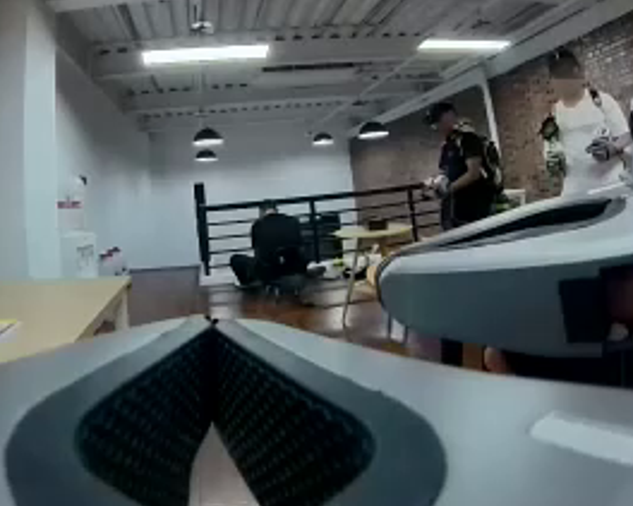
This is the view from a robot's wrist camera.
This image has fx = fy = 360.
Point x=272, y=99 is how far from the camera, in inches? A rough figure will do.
Approximately 193in.
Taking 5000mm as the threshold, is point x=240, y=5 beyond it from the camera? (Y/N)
N.
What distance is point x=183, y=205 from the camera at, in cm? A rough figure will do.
530cm.
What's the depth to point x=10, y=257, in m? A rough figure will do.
Roughly 1.72m from the viewpoint.
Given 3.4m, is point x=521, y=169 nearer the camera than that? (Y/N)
N.
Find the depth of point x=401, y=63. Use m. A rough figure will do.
Point x=401, y=63 sits about 4.65m away.
